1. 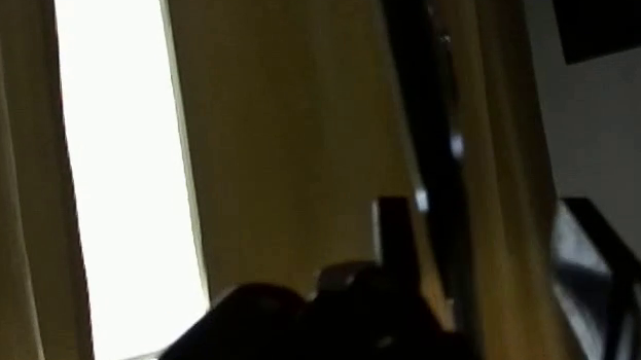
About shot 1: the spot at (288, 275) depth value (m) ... 1.23
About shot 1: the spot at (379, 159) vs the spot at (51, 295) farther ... spot at (379, 159)
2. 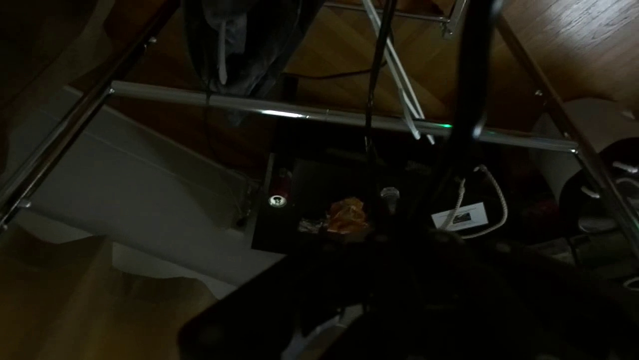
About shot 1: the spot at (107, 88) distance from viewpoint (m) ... 1.12
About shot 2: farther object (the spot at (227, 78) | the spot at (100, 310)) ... spot at (100, 310)
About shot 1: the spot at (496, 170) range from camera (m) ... 1.50
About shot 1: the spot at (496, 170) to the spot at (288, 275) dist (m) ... 0.52
